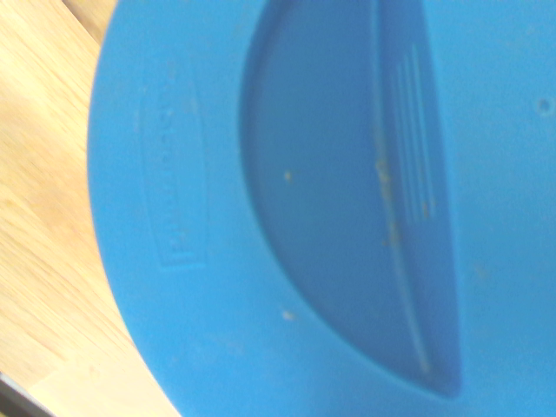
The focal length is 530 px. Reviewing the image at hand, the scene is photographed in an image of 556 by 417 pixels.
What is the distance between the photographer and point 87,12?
30.7 cm

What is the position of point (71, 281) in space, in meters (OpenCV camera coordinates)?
(-0.142, 0.053, 0.362)

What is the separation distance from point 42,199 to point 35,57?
0.088 metres

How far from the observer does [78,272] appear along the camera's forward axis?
361 millimetres

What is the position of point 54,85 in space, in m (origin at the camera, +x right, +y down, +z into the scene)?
(-0.134, -0.070, 0.316)

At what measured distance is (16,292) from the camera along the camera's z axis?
358 mm

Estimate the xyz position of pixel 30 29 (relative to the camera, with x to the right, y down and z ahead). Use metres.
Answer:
(-0.142, -0.100, 0.305)

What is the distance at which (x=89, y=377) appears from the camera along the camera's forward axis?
390mm

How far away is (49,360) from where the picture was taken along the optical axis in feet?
1.245

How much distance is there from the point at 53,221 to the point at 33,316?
73 millimetres

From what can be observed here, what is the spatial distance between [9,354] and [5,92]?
18.3cm

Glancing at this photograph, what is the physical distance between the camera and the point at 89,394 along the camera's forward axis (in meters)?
0.395

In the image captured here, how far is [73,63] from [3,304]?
17.1 cm

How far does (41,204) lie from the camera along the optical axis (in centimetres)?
34.0

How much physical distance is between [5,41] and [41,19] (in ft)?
0.080

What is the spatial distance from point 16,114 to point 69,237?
0.085 meters

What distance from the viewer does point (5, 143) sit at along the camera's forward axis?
1.064 ft

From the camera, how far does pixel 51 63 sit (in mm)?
312
